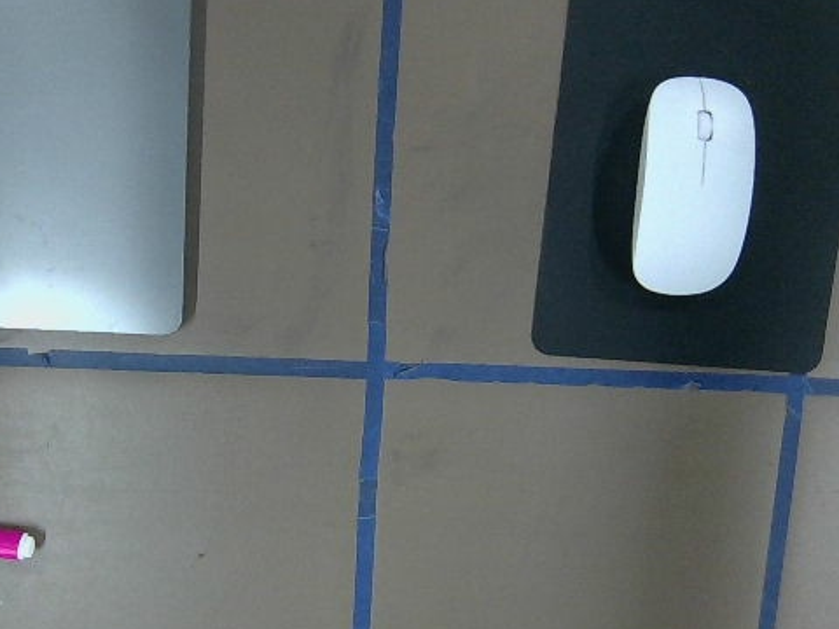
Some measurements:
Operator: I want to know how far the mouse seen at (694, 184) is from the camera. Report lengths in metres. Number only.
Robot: 0.412
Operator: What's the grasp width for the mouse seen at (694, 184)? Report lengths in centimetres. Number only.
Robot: 6.0
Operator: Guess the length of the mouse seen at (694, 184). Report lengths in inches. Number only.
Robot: 4.3
